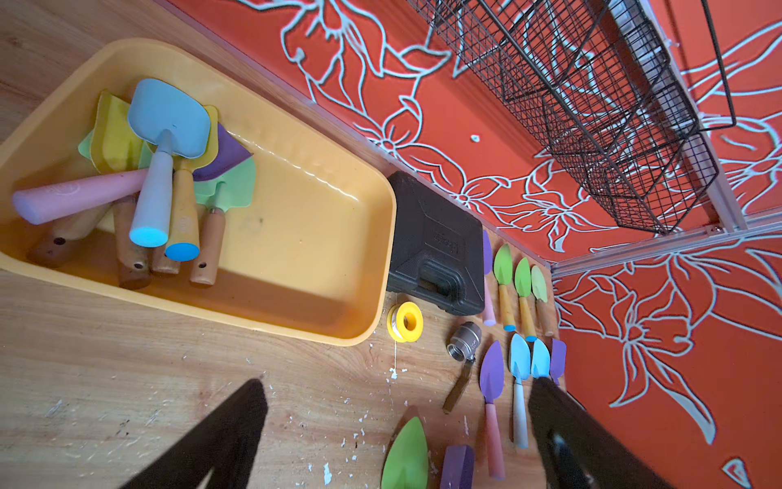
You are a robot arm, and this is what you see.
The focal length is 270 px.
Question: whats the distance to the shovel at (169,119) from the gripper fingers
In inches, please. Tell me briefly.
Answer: Close to 14.8 inches.

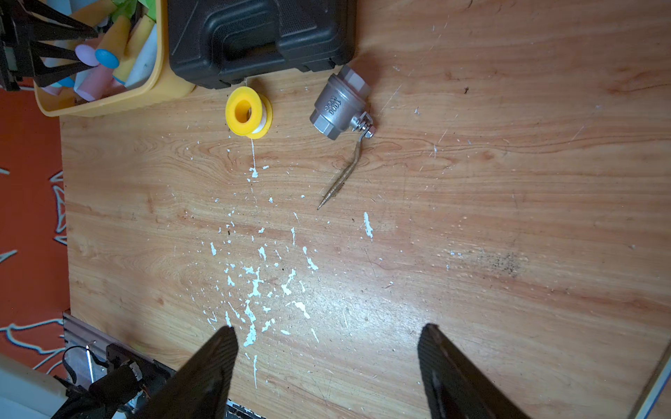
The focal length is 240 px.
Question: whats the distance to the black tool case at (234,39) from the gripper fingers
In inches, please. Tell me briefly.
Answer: Close to 12.9 inches.

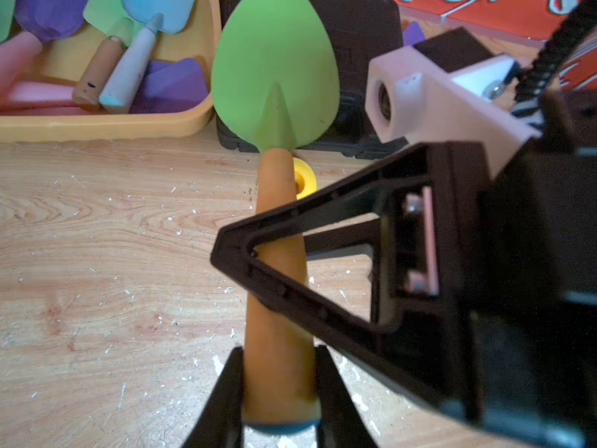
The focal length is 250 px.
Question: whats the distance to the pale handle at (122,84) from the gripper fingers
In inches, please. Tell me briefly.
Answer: Close to 11.0 inches.

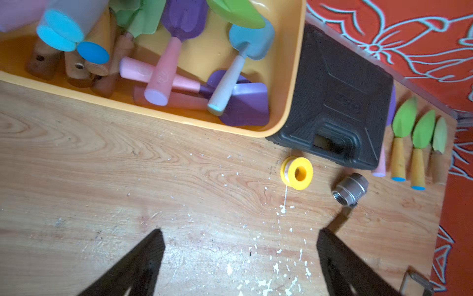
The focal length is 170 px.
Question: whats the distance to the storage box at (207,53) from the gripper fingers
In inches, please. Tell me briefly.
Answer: Close to 10.5 inches.

